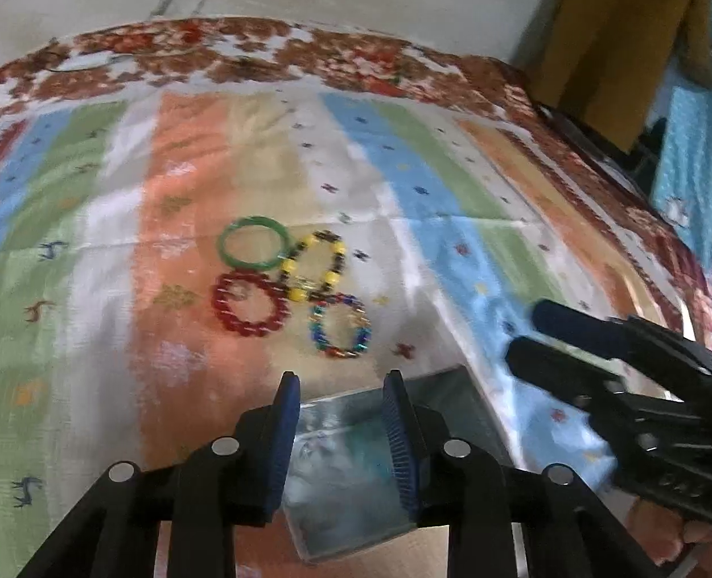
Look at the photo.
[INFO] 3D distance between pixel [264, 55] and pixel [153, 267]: 0.691 m
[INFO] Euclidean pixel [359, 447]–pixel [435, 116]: 0.750 m
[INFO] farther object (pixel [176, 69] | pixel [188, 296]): pixel [176, 69]
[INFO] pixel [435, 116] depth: 0.744 m
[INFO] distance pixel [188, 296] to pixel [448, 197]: 0.391 m
